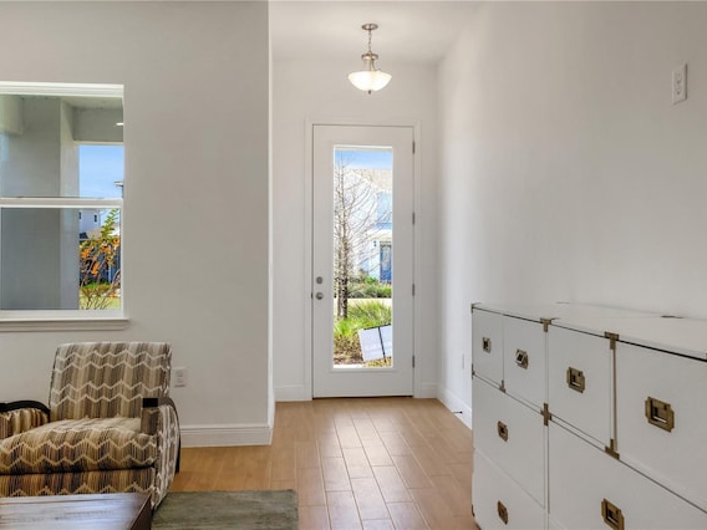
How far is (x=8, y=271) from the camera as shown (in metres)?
3.75

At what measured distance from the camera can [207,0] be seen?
12.2 ft

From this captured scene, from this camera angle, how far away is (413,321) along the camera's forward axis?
5086 millimetres

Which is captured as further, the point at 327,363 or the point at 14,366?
the point at 327,363

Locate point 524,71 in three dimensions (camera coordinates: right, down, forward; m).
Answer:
(0.95, -1.07, 3.20)

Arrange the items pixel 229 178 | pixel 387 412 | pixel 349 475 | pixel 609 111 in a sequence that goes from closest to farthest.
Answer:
pixel 609 111 → pixel 349 475 → pixel 229 178 → pixel 387 412

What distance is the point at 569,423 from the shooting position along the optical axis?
1736 mm

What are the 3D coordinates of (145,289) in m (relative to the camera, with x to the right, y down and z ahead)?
(-1.32, 0.15, 3.70)

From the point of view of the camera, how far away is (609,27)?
7.68 feet

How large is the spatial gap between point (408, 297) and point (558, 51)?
2689 millimetres

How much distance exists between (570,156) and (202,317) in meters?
2.40

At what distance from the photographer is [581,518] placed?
5.46 ft

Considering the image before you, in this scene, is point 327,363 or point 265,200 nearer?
point 265,200

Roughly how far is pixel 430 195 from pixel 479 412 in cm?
288

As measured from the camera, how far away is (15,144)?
3795 mm

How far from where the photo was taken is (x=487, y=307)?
2.41m

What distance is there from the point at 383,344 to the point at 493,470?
2776 mm

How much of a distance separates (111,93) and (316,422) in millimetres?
2664

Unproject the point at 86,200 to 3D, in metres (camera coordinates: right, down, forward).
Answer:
(-1.72, -0.41, 3.76)

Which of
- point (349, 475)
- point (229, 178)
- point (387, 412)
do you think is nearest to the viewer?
point (349, 475)

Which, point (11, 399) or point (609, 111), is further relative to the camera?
point (11, 399)

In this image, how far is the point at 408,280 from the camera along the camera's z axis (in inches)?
200

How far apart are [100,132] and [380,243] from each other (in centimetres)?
236
